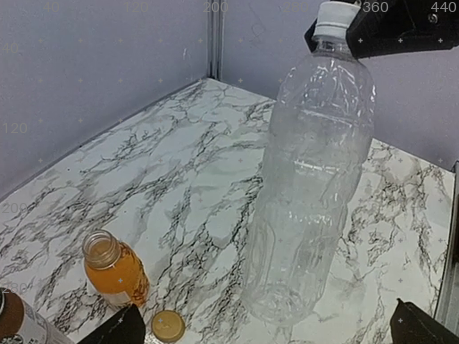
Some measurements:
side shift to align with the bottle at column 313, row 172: right by 2.5 centimeters
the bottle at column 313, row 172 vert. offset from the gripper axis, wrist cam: up by 1.9 centimeters
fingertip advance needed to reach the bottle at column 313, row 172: 8.2 centimeters
